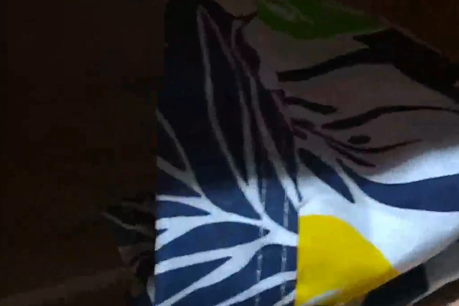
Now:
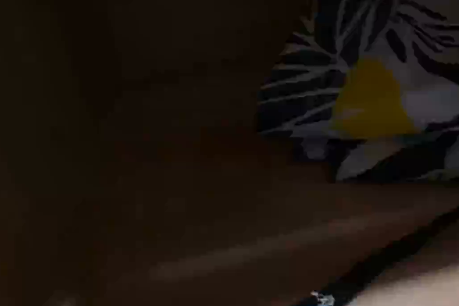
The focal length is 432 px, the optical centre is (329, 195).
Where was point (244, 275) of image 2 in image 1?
out of view
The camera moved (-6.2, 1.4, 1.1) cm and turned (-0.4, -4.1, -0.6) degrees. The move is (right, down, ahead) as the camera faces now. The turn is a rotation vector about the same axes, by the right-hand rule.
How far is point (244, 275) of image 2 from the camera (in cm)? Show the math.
In image 1: out of view, so can't triangulate
Estimated depth ≈ 14.5 cm
